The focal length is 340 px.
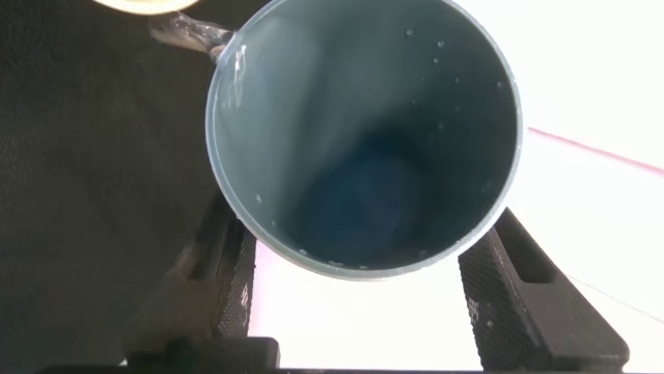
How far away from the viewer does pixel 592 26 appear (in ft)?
1.330

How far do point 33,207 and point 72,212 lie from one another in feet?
0.072

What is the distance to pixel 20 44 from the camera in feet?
0.591

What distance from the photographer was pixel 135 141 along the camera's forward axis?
0.248 metres

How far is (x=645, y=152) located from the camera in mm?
435

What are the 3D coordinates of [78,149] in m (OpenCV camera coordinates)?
(-0.167, -0.028, 0.221)

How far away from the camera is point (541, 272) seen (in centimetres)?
8.0

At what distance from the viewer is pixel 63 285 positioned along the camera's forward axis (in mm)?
247

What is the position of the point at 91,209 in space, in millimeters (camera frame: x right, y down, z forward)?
(-173, 13, 243)

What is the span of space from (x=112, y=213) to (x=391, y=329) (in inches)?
10.77

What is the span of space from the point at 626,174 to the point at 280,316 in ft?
1.554

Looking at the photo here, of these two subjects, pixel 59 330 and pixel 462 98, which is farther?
pixel 59 330

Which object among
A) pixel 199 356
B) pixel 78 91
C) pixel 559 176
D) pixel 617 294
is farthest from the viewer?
pixel 559 176

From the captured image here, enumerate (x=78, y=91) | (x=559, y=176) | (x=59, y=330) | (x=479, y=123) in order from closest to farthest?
(x=479, y=123)
(x=78, y=91)
(x=59, y=330)
(x=559, y=176)

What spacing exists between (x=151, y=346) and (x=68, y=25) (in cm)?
21.3

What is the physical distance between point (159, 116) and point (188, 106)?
24 mm

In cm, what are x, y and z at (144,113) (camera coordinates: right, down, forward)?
(-13.5, -5.6, 24.5)

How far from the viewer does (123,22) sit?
21.1 cm

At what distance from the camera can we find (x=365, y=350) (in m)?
0.332

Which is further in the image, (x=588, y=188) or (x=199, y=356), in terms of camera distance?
(x=588, y=188)

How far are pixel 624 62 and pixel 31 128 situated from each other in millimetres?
590

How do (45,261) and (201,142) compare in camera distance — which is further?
(201,142)

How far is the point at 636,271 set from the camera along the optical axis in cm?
37.4
